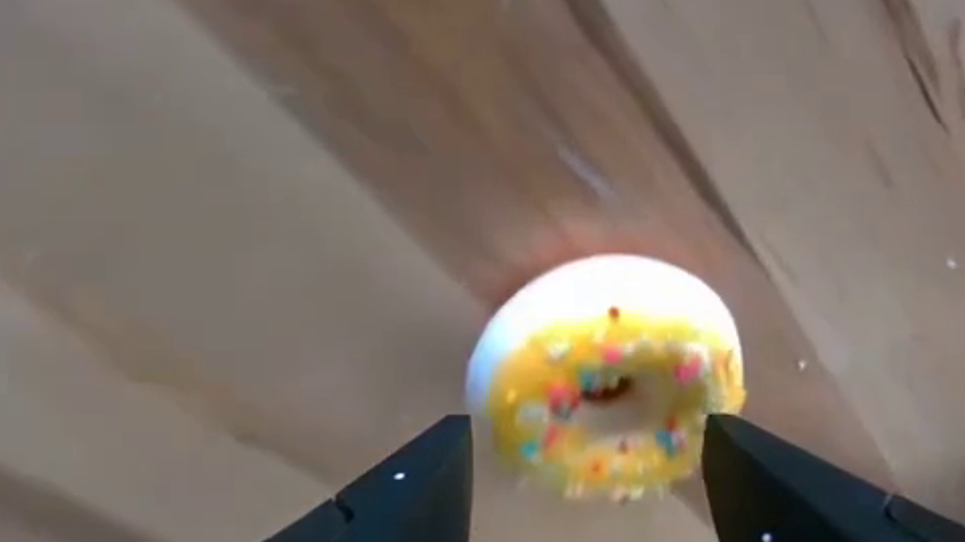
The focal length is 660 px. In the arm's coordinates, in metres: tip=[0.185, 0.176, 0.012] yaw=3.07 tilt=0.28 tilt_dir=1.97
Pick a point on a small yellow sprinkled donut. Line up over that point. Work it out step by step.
Small yellow sprinkled donut: pixel (603, 367)
Going straight down, the gripper lands at: (587, 393)
Gap right in the picture: about 0.003 m
Gap up in the picture: about 0.006 m
Picture right, in the arm's axes = (cos(yaw), sin(yaw)) = (cos(3.07), sin(3.07)) = (-0.997, 0.072)
Picture up, in the arm's axes = (-sin(yaw), cos(yaw)) = (-0.072, -0.997)
Move = gap right * picture right + gap up * picture up = 0.003 * (-0.997, 0.072) + 0.006 * (-0.072, -0.997) = (-0.003, -0.006) m
New position = tip + move = (0.185, 0.176) + (-0.003, -0.006) = (0.182, 0.170) m
Distance to move = sqrt((-0.003)^2 + (-0.006)^2) = 0.007 m
Lined up before moving (within 0.02 m)? 0.007 < 0.02, so yes
